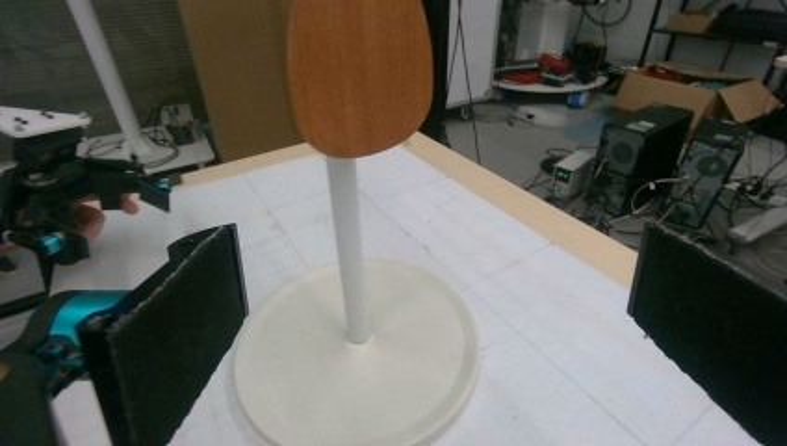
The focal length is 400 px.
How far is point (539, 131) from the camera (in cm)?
247.4
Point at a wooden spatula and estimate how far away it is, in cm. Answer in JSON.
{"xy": [359, 39], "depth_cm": 18.6}
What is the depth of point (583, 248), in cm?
47.8
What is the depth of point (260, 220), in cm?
52.5
